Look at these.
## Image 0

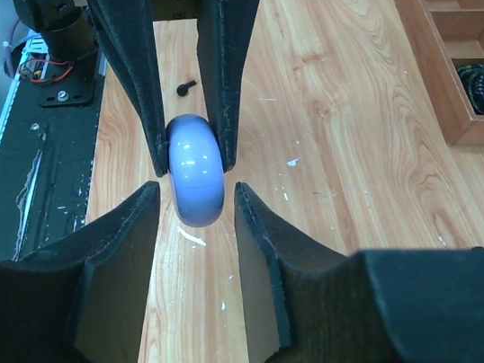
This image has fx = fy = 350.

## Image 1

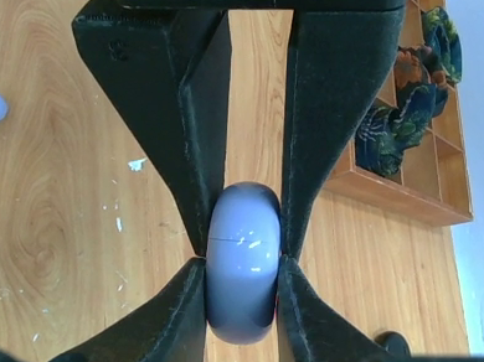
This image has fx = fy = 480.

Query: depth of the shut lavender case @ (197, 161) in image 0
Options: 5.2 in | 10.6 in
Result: 5.2 in
